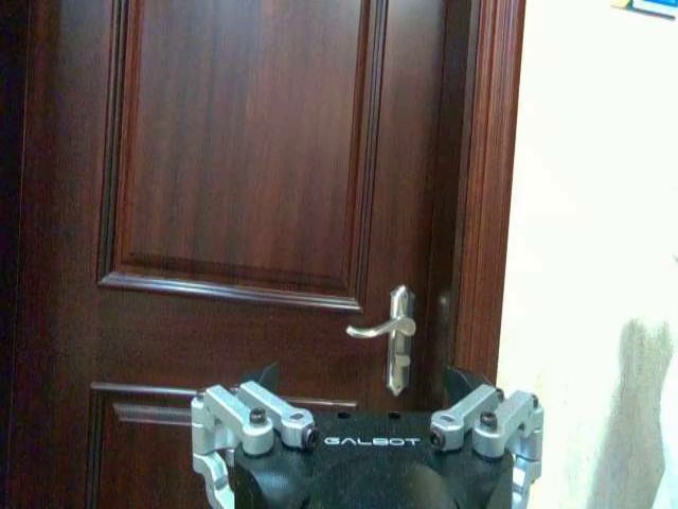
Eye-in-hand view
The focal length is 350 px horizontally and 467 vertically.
Along the camera's viewing axis, the surface at x=639, y=57 is fifty-five centimetres out.
Along the camera's viewing axis, the surface at x=70, y=30 is fifty-three centimetres out.
Along the camera's viewing axis, the surface at x=197, y=350 is fifty-six centimetres out.
Along the camera's viewing axis, the surface at x=426, y=99 is sixty-one centimetres out.
Along the camera's viewing axis, the surface at x=18, y=199 is fifty-one centimetres out.
